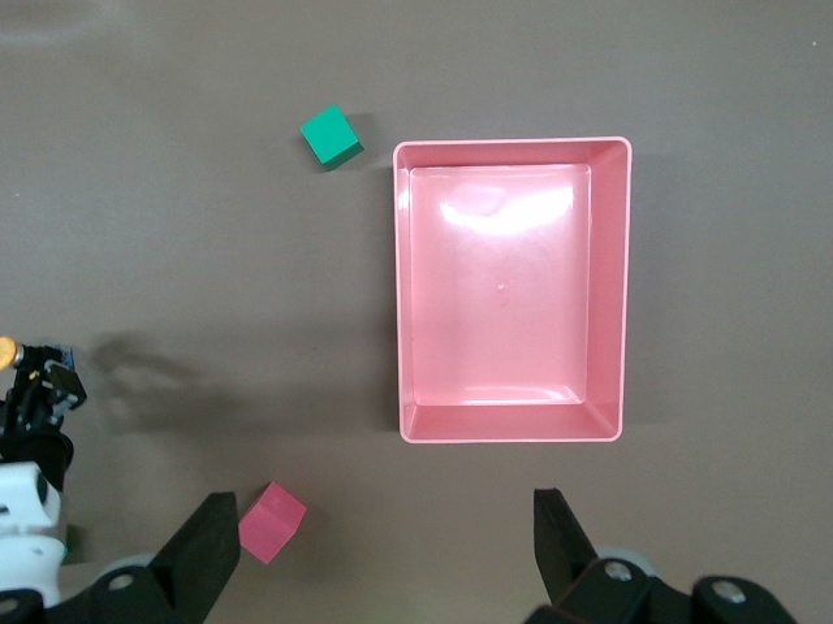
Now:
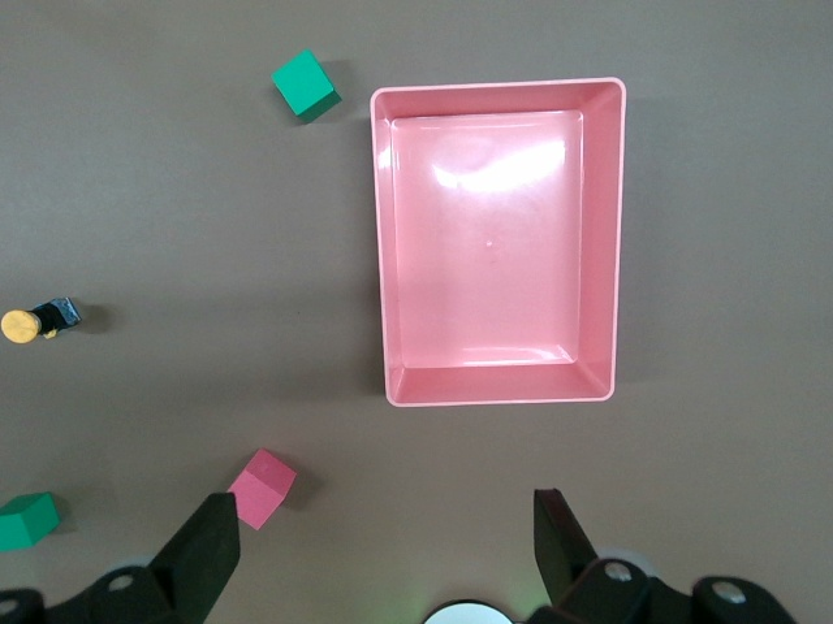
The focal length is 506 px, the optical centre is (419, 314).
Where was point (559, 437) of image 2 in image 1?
[566, 477]
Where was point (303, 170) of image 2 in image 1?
[326, 214]
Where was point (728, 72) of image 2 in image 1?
[726, 131]
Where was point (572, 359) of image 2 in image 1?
[579, 400]
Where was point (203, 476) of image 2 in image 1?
hidden
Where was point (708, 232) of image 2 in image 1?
[711, 279]
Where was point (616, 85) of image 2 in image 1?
[622, 143]
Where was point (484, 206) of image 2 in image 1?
[497, 250]
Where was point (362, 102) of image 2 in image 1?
[383, 152]
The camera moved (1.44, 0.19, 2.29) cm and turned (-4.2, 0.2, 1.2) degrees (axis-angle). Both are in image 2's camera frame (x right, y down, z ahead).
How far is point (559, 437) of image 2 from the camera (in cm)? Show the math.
Same point in image 1: (566, 477)
Lens distortion: small
Without the rotation = (566, 477) rotated by (4.2, -0.2, -1.2) degrees = (564, 434)
Disparity in x = 564 − 559 = 5 px, too small to triangulate
Estimated depth ≈ 64.8 cm
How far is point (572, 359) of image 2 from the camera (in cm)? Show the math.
Same point in image 1: (579, 400)
Lens distortion: small
Without the rotation = (579, 400) rotated by (4.2, -0.2, -1.2) degrees = (577, 359)
Disparity in x = 577 − 572 = 5 px, too small to triangulate
Estimated depth ≈ 62.3 cm
